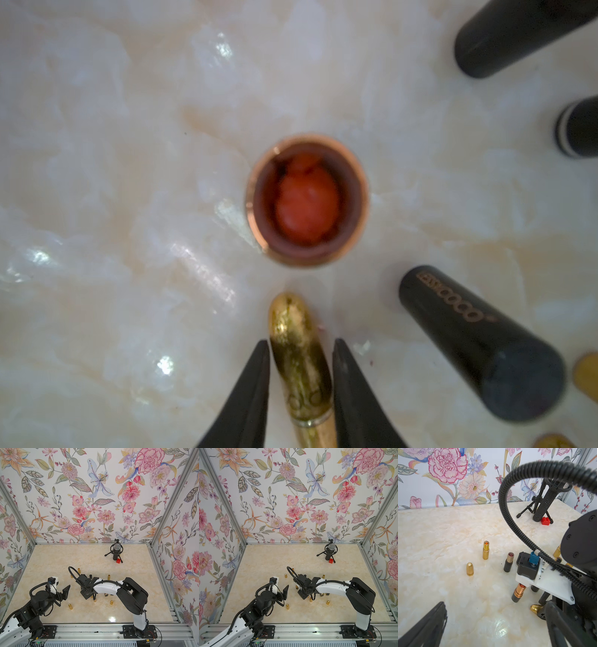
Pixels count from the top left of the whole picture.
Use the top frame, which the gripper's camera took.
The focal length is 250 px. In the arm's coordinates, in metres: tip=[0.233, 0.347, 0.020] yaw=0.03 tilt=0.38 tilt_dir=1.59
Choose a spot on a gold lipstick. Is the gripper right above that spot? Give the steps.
Gold lipstick: at (302, 360)
Spot straight below the gripper: (301, 357)
Gap right in the image ≈ 0.000 m
Gap up in the image ≈ 0.005 m
Image right, in the arm's axes = (cos(yaw), sin(yaw)) = (cos(0.03), sin(0.03)) = (1.000, 0.030)
Image up, in the arm's axes = (-sin(yaw), cos(yaw)) = (-0.030, 1.000)
Move = gap right × image right + gap up × image up = 0.000 × (1.000, 0.030) + 0.005 × (-0.030, 1.000) = (0.000, 0.005) m
New position = tip + move = (0.233, 0.347) + (0.000, 0.005) = (0.233, 0.352) m
Distance to move = √(0.000² + 0.005²) = 0.005 m
Lined up (within 0.02 m)? 0.005 < 0.02, so yes
